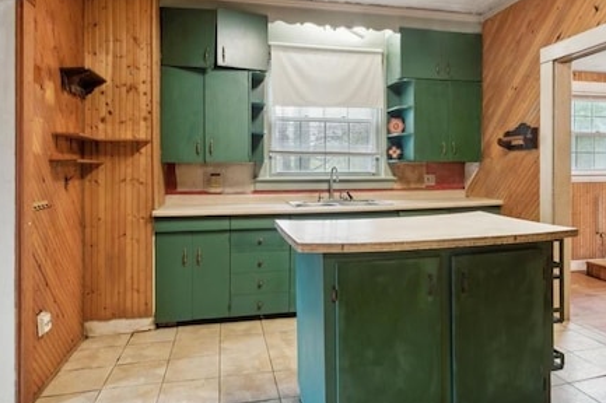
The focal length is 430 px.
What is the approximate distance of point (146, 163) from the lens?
3.54m

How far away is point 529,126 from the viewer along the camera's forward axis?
3.63 metres

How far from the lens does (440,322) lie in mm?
1928

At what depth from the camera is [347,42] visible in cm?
427

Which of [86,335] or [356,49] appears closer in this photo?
[86,335]

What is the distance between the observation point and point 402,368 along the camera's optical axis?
1903mm

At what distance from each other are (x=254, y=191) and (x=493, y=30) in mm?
2863

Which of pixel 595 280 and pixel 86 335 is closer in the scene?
pixel 86 335

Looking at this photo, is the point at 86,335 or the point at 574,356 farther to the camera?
the point at 86,335

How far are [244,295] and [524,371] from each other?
2.30 metres

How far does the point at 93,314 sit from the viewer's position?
355 centimetres

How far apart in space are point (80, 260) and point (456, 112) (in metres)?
3.58

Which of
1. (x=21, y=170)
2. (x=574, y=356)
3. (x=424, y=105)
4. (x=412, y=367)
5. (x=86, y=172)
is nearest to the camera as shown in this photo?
(x=412, y=367)

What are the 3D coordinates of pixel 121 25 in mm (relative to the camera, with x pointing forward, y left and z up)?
(3409, 1400, 1369)

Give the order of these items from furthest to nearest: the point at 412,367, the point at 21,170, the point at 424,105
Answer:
1. the point at 424,105
2. the point at 21,170
3. the point at 412,367

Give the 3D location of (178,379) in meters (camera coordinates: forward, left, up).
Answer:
(2.80, 0.75, -1.08)

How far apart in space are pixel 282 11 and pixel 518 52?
2.23 m

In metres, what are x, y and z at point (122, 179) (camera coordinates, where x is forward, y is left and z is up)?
(3.52, 1.40, 0.18)

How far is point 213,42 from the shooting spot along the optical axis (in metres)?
3.76

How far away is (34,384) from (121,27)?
2493 mm

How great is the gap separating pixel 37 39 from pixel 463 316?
273 centimetres

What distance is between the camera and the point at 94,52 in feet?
11.1

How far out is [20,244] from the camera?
2.42 m
